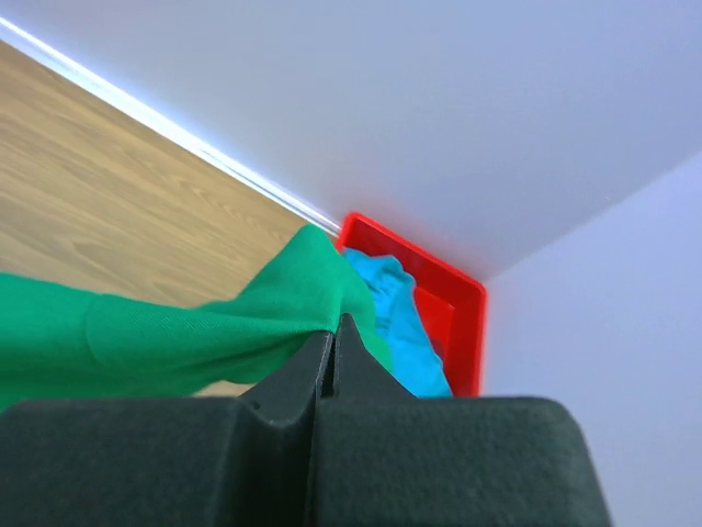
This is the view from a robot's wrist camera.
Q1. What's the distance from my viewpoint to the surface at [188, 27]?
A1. 0.579 m

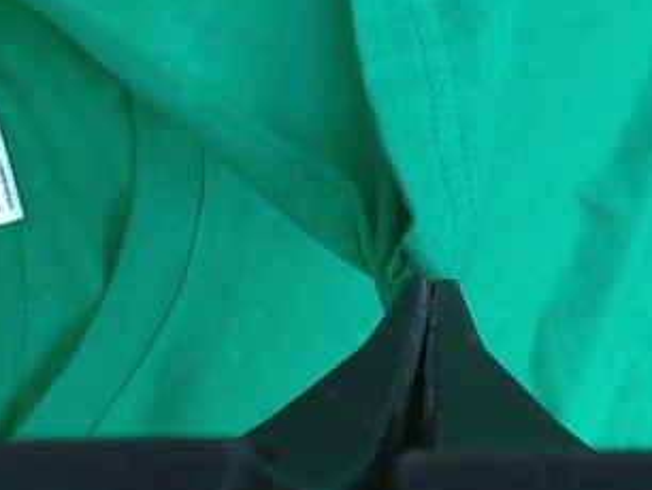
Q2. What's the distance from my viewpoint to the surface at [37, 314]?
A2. 0.234 m

